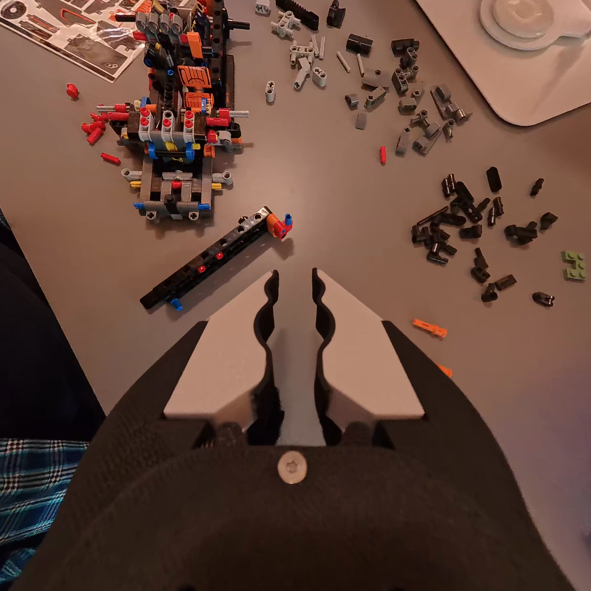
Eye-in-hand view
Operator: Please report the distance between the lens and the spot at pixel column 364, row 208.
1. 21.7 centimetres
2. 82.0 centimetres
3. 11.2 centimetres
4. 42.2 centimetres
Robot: 1
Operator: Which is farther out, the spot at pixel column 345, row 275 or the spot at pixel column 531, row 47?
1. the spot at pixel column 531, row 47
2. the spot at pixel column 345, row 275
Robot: 1
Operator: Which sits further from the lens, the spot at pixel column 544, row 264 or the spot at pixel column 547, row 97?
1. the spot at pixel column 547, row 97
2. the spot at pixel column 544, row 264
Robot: 1
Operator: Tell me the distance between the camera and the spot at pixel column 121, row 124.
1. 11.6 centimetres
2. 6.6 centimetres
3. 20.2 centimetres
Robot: 3
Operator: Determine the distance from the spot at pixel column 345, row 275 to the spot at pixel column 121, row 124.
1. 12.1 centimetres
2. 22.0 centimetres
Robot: 2
